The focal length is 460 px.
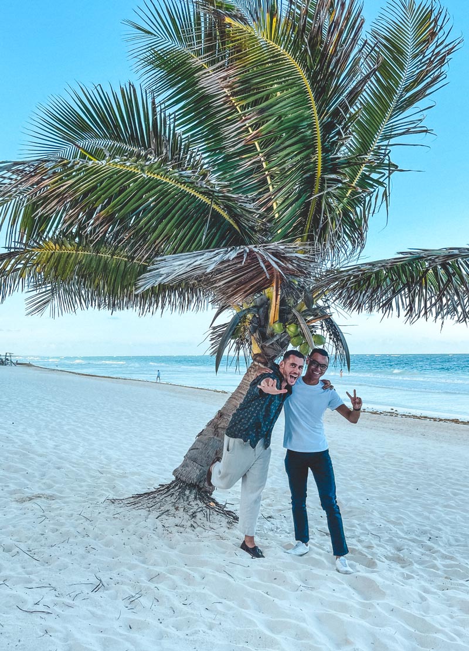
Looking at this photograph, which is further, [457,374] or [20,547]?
[457,374]

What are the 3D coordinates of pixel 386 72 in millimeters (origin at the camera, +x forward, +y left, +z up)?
(4184, -1399, 2329)

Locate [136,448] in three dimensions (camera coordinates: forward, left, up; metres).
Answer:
(8.20, 1.76, -2.22)

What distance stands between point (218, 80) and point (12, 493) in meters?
4.61

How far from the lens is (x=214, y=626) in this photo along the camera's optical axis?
2666 millimetres

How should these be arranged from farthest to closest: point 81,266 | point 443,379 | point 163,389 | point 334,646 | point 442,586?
point 443,379
point 163,389
point 81,266
point 442,586
point 334,646

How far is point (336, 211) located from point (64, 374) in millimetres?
32664

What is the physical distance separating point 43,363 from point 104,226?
3145 inches

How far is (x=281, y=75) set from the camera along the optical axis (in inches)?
136

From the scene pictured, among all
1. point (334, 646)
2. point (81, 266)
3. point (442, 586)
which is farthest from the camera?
point (81, 266)

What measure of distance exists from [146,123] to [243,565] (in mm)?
4016

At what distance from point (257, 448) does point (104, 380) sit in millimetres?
26905

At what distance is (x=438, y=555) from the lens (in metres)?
4.16

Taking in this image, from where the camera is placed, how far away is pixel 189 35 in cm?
405

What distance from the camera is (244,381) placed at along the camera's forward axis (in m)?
4.34

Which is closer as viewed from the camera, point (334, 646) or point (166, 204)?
point (334, 646)

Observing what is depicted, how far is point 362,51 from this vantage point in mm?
3494

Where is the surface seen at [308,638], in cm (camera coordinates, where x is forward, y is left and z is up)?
(260, -42, -179)

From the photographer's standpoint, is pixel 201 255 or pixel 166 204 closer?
pixel 201 255

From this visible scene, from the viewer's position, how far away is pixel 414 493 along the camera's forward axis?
253 inches

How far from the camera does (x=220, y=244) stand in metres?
4.21

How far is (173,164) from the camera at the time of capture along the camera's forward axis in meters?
3.92

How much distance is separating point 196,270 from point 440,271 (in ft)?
7.66
